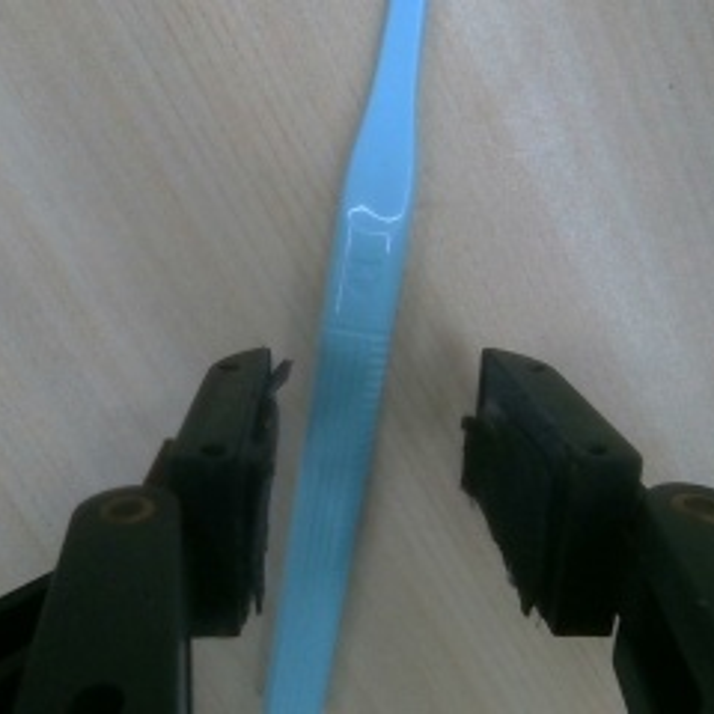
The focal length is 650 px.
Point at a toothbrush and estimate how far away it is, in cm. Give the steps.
Position in the image: (373, 221)
Opposite edges: (320, 352), (384, 363)
Size in the image = √((384 - 320)² + (363 - 352)²) = 65 px
Physical size ≈ 1.2 cm
Depth = focal length × physical size / size in the image = 650 × 1.2 / 65 = 12.0 cm
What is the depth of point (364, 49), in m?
0.107
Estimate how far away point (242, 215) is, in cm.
11.5
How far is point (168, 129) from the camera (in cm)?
11.1
